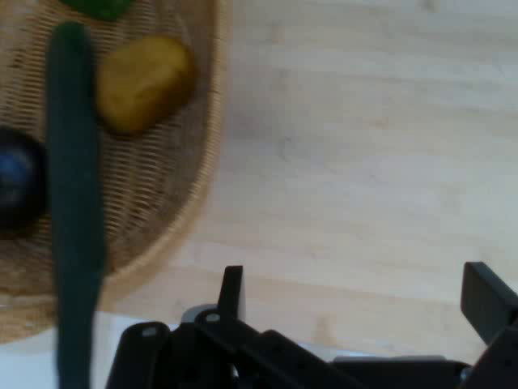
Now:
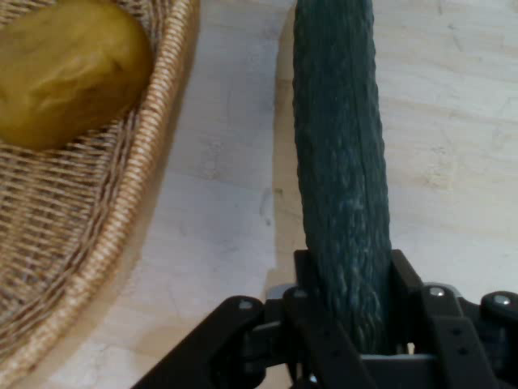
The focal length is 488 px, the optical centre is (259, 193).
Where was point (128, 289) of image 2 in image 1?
[206, 204]
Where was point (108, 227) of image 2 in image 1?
[205, 158]
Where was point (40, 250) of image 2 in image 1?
[149, 190]
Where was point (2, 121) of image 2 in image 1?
[119, 114]
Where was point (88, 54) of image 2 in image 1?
[163, 67]
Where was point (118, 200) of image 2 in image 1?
[205, 142]
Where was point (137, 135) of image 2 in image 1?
[207, 107]
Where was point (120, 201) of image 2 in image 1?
[206, 142]
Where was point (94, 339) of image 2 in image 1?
[192, 235]
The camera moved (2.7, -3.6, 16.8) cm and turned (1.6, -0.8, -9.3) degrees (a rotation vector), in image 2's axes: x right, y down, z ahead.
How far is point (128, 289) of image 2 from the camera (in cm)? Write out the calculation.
In image 1: (206, 204)
Lens distortion: small
Corrected for the turn = (206, 204) rotated by (-1.6, 0.8, 9.3) degrees = (211, 209)
Disparity in x = 211 - 128 = 83 px
Pixels from centre = 211 - 259 = -48 px
Depth = (focal length · move right - pixels from centre · move ahead) / disparity = (488 · 2.7 - (-48) · 16.8) / 83 = (1317.6 - (-806.4)) / 83 = 2124 / 83 = 25.6 cm
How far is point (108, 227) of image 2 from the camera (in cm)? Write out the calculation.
In image 1: (205, 158)
Lens distortion: small
Corrected for the turn = (205, 158) rotated by (-1.6, 0.8, 9.3) degrees = (217, 164)
Disparity in x = 217 - 108 = 109 px
Pixels from centre = 217 - 259 = -42 px
Depth = (focal length · move right - pixels from centre · move ahead) / disparity = (488 · 2.7 - (-42) · 16.8) / 109 = (1317.6 - (-705.6)) / 109 = 2023.2 / 109 = 18.6 cm
